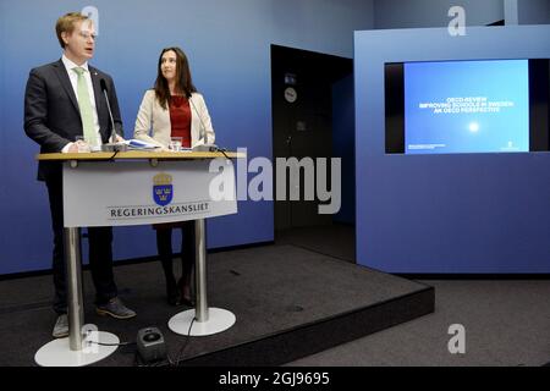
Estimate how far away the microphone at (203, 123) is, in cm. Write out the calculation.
Edges: (200, 93), (203, 145)
Physical span parallel to the image plane ~ 29.1 cm
Span in the image = sqrt((203 - 200)**2 + (145 - 93)**2) = 52 px
Focal length ~ 390 px
Distance = focal length * physical span / span in the image = 390 * 29.1 / 52 = 218.2 cm
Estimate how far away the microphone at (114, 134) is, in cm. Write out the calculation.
Edges: (105, 88), (111, 144)
Physical span parallel to the image plane ~ 20.6 cm
Span in the image = sqrt((111 - 105)**2 + (144 - 88)**2) = 56 px
Distance = focal length * physical span / span in the image = 390 * 20.6 / 56 = 143.5 cm
